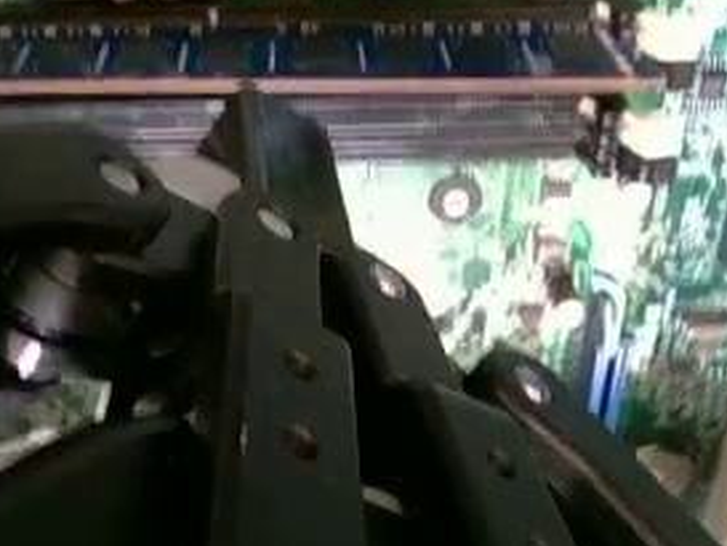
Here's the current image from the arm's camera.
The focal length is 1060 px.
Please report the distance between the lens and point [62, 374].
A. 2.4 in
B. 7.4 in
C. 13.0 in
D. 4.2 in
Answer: D. 4.2 in
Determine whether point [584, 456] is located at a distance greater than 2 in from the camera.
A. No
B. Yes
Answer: B. Yes
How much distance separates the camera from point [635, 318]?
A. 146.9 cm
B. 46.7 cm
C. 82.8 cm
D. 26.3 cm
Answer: D. 26.3 cm
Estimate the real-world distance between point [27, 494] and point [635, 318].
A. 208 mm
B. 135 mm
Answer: A. 208 mm
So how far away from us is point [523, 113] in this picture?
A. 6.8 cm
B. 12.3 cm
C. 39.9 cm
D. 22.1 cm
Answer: D. 22.1 cm
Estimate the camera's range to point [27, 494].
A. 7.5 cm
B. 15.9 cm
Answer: A. 7.5 cm
